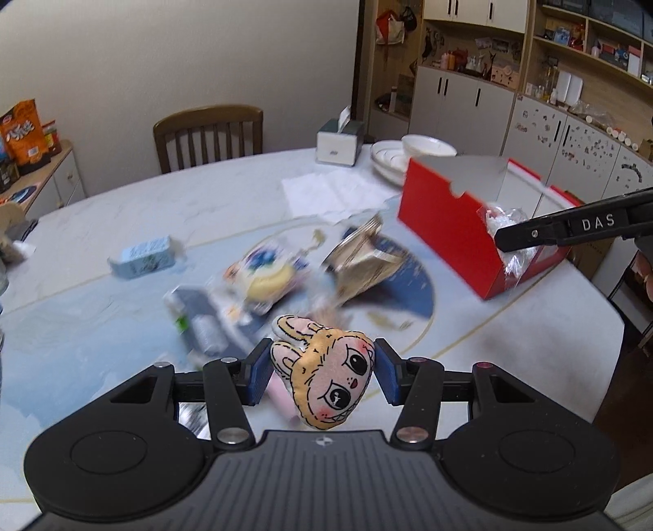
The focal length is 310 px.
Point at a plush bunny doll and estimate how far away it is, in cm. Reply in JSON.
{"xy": [325, 366], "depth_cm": 12.9}
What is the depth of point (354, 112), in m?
3.037
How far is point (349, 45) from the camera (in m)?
1.132
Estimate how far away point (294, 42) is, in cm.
102.9
